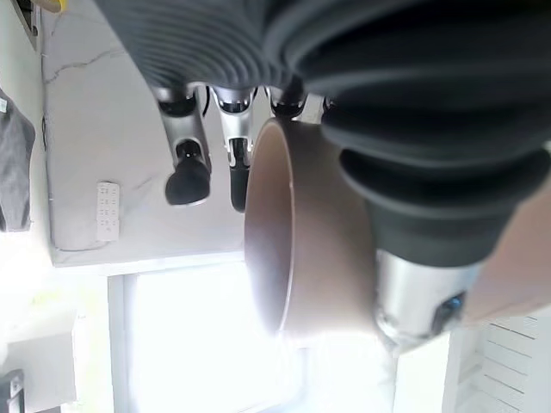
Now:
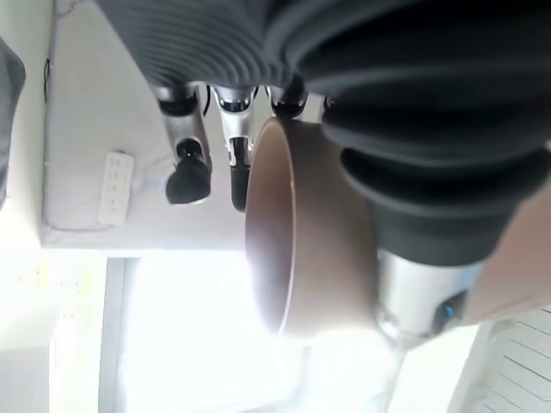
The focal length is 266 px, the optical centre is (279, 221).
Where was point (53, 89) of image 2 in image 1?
[50, 140]
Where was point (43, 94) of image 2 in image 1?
[43, 144]
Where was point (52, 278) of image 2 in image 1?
[64, 291]
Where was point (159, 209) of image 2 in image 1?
[146, 224]
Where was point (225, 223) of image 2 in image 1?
[204, 229]
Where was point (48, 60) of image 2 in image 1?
[44, 118]
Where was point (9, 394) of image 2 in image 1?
[44, 375]
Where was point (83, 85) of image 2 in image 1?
[73, 133]
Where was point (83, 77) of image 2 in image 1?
[72, 127]
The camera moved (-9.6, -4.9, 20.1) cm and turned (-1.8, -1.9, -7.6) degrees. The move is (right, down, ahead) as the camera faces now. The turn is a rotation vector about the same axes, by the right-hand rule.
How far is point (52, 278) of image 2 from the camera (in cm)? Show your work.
Same point in image 1: (64, 291)
Lens distortion: small
Corrected for the turn = (64, 291) rotated by (1.8, 1.9, 7.6) degrees = (73, 253)
Shift in y = 253 - 278 = -25 px
Pixels from centre = 253 - 221 = 32 px
Depth = (focal length * move down - pixels from centre * move ahead) / shift = (266 * (-4.9) - 32 * 20.1) / (-25) = (-1303.4 - 643.2) / (-25) = -1946.6 / (-25) = 77.9 cm
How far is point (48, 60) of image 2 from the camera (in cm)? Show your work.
Same point in image 1: (44, 118)
Lens distortion: small
Corrected for the turn = (44, 118) rotated by (1.8, 1.9, 7.6) degrees = (72, 82)
Shift in x = 72 - 48 = 24 px
Pixels from centre = 72 - 279 = -207 px
Depth = (focal length * move right - pixels from centre * move ahead) / shift = (266 * (-9.6) - (-207) * 20.1) / 24 = (-2553.6 - (-4160.7)) / 24 = 1607.1 / 24 = 67.0 cm
